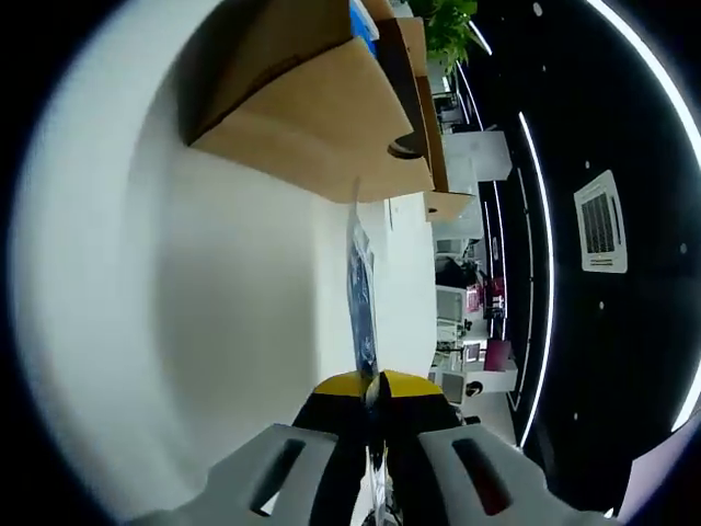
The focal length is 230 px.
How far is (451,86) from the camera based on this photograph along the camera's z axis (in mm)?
4224

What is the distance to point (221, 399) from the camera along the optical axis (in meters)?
0.093

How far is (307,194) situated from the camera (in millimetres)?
178

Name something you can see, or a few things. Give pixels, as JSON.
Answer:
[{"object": "white table", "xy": [164, 285]}, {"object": "thin packet", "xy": [360, 296]}]

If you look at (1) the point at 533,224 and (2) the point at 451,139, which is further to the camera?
(2) the point at 451,139

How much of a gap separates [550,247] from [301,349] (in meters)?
4.429

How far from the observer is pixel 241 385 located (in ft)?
0.352

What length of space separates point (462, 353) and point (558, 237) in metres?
2.560

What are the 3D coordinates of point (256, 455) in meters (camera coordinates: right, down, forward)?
(-0.030, 0.052, 0.044)

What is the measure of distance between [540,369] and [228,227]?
4853 mm

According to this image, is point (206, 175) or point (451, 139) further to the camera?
point (451, 139)

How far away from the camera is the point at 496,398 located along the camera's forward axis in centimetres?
388.6

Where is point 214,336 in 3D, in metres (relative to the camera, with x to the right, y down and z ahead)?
(-0.078, 0.034, 0.097)

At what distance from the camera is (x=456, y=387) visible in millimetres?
2049

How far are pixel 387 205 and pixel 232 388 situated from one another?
0.344 m

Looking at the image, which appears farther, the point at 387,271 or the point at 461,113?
the point at 461,113

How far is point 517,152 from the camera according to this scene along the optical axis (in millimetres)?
3778

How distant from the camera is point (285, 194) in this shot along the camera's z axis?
15.3cm
